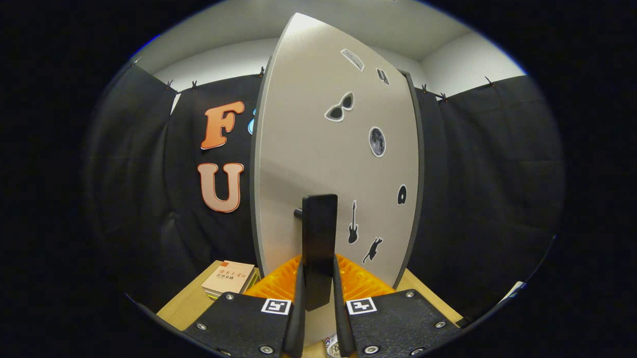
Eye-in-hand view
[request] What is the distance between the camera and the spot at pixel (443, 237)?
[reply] 883 mm.
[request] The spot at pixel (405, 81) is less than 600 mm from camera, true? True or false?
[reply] True.
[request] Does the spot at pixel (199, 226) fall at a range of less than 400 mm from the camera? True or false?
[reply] False.
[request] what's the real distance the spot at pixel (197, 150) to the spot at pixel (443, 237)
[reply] 1728 mm.
